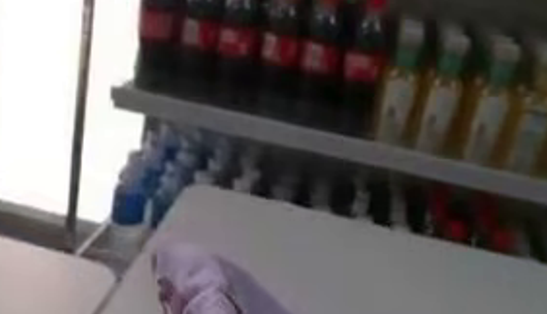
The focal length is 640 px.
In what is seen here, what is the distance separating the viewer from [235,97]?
1.130 meters

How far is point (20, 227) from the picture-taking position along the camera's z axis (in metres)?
1.914

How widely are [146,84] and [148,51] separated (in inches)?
2.28

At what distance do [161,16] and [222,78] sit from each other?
14.6cm

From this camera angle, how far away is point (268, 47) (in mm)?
1093

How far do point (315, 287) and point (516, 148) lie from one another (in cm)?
73.0

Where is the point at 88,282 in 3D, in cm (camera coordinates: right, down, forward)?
(-12.4, 8.3, 41.1)

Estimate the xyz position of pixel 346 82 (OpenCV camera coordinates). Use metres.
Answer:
(0.115, -0.121, 1.102)

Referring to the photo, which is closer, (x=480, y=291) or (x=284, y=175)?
(x=480, y=291)

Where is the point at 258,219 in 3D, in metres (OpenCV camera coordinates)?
(-0.014, 0.056, 0.561)

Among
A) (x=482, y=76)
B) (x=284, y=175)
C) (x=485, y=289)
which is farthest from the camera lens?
(x=284, y=175)

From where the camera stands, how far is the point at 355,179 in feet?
4.388

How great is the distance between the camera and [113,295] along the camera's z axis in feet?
1.323

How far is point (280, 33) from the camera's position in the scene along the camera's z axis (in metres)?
1.083

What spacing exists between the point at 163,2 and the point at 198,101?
0.574ft

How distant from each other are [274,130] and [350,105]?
0.438 feet

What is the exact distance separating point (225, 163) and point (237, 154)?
0.048 m

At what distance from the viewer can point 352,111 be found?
1124 mm

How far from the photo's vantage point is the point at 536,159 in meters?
1.100

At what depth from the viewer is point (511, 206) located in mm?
1309

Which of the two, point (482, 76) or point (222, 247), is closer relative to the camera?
point (222, 247)

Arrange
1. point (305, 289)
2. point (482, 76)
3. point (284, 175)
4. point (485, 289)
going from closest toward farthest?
point (305, 289) < point (485, 289) < point (482, 76) < point (284, 175)
